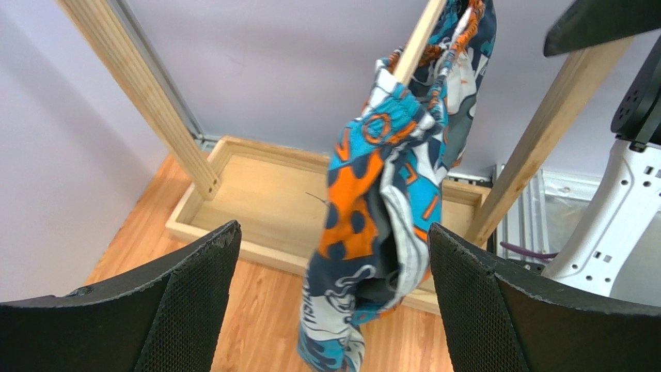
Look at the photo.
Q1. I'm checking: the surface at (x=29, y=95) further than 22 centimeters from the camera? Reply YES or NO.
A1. YES

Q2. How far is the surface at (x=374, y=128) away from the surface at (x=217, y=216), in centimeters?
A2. Around 58.7 centimeters.

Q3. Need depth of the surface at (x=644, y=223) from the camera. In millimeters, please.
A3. It's 364 millimeters away.

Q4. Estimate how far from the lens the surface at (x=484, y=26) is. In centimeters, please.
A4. Somewhere near 29.6 centimeters.

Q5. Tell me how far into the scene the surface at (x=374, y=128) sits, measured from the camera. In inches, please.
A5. It's 6.4 inches away.

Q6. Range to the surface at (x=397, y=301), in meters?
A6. The surface at (x=397, y=301) sits about 0.205 meters away.

